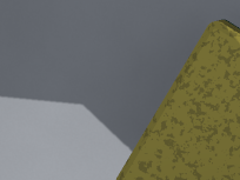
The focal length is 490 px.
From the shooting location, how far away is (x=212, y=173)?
0.468 ft

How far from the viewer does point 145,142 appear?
14.7 cm

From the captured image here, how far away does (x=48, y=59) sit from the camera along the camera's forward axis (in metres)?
0.185

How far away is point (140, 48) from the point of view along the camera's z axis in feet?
0.575
